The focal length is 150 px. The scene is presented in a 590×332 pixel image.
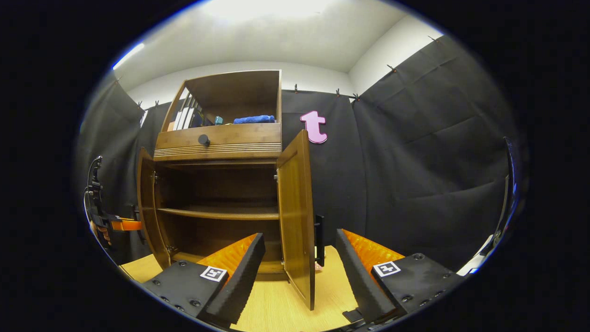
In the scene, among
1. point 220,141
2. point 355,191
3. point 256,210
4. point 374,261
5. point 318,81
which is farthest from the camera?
point 318,81

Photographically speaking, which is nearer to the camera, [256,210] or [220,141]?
[220,141]

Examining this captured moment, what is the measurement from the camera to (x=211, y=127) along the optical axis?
52.7 cm

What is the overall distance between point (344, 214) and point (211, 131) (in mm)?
1018

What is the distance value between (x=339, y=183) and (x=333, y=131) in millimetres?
475

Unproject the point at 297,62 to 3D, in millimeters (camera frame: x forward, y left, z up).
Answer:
(2258, -37, 2282)

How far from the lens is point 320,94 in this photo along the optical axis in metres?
1.279

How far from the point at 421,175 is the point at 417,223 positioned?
31.3cm

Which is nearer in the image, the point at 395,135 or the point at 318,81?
the point at 395,135

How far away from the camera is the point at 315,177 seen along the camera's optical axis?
41.67 inches

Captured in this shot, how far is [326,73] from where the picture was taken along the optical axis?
2317mm

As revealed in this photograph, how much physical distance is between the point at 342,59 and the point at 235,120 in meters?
2.772

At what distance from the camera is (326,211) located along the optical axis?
3.321ft

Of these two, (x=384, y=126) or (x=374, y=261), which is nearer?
(x=374, y=261)

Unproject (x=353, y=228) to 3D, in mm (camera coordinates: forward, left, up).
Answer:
(987, -444, -539)

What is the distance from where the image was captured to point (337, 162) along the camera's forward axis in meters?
1.099

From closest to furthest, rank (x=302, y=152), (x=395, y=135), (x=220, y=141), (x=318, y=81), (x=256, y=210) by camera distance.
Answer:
(x=302, y=152), (x=220, y=141), (x=256, y=210), (x=395, y=135), (x=318, y=81)

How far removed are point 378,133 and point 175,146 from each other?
1.274 m

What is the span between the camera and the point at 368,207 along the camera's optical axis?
39.74 inches

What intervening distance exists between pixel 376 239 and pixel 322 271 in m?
0.538

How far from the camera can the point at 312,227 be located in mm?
247

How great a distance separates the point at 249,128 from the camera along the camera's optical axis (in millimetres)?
549

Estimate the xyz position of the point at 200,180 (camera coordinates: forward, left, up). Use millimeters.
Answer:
(823, 610, -98)
